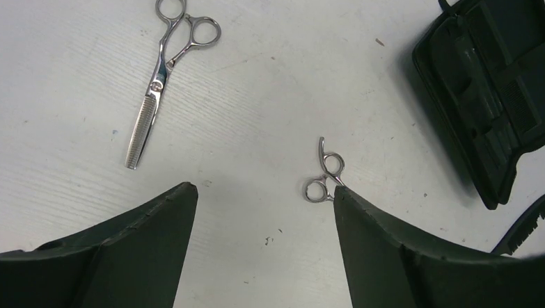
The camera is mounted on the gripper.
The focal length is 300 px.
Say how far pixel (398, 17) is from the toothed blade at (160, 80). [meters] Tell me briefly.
About 0.260 meters apart.
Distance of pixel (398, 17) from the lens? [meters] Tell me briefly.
Estimated at 0.329 meters.
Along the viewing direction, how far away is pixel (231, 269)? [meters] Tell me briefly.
0.284 meters or so.
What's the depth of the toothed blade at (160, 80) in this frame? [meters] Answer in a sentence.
The camera is 0.251 meters from the toothed blade at (160, 80).
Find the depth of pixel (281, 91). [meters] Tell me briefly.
0.290 meters, roughly.
